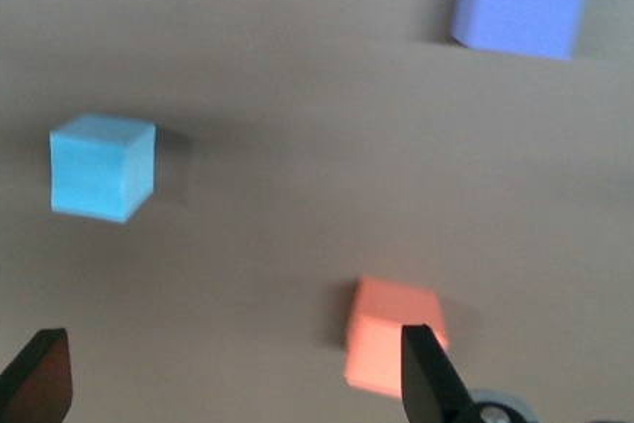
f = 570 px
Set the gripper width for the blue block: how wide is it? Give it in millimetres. 79
